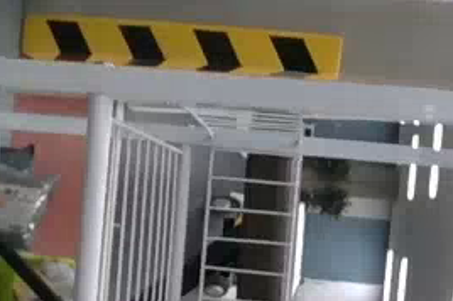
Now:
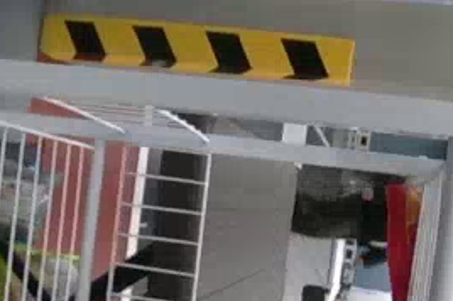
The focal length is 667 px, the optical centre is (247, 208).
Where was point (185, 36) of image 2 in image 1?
[172, 34]
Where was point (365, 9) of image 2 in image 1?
[345, 6]
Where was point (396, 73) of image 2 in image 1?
[375, 69]
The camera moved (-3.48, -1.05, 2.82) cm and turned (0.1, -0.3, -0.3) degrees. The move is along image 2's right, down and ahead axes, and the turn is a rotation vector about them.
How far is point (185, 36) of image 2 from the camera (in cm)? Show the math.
In image 1: (172, 34)
Lens distortion: small
Without the rotation = (172, 34) rotated by (-0.1, 0.3, 0.3) degrees = (176, 35)
Parallax in x = 176 - 185 = -9 px, too small to triangulate
Depth by eye ~ 163.1 cm
